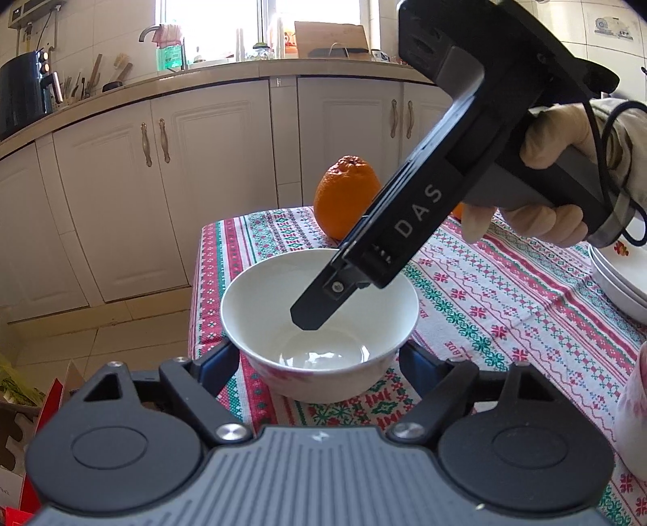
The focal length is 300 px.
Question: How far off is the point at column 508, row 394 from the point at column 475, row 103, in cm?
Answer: Around 9.4 cm.

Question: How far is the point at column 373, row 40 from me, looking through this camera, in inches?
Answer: Roughly 47.5 in.

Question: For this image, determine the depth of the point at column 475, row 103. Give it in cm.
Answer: Depth: 8.3 cm.

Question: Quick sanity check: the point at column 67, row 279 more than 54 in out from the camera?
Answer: No

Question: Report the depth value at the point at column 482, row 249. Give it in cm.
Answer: Depth: 32.2 cm.

